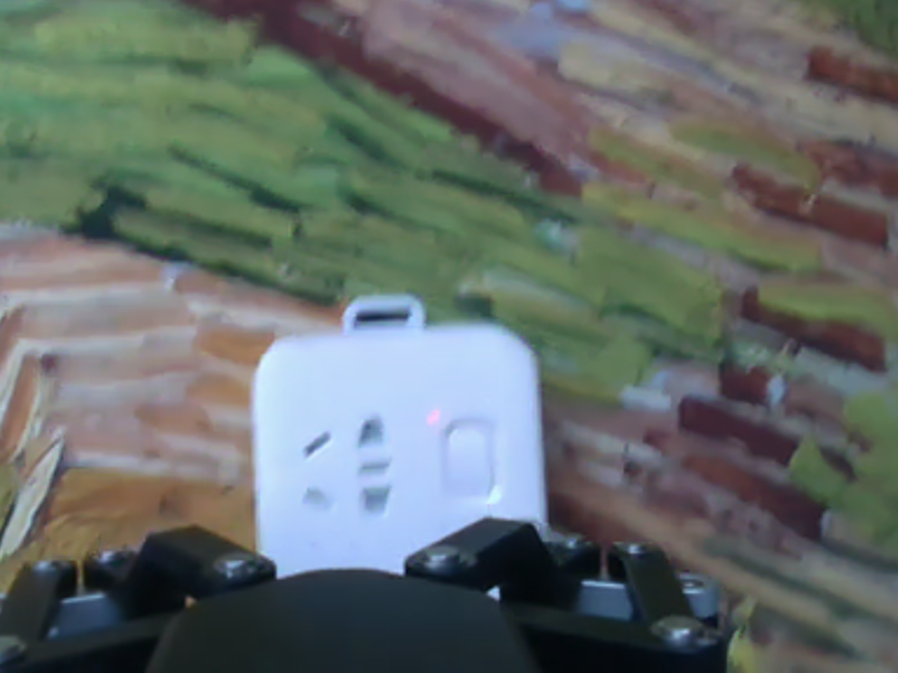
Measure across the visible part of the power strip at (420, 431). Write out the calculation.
Actual span ≈ 7.3 cm
Opposite edges: (253, 439), (539, 427)
Span in the image = sqrt((539 - 253)^2 + (439 - 427)^2) = 286 px
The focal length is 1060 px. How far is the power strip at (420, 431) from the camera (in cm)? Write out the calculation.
Depth = focal length * actual span / span in the image = 1060 * 7.3 / 286 = 27.1 cm
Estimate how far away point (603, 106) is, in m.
0.302
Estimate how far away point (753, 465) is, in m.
0.302
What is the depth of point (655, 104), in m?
0.302
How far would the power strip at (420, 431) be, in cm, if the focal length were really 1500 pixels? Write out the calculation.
Depth = focal length * actual span / span in the image = 1500 * 7.3 / 286 = 38.3 cm
